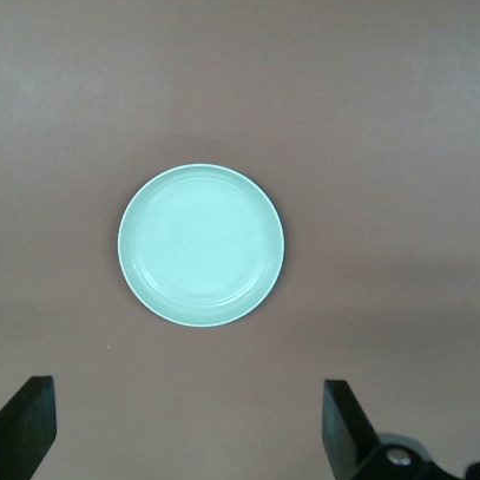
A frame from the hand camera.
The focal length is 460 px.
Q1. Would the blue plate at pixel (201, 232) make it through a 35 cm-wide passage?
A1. yes

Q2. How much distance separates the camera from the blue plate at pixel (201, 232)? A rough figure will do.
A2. 0.57 m

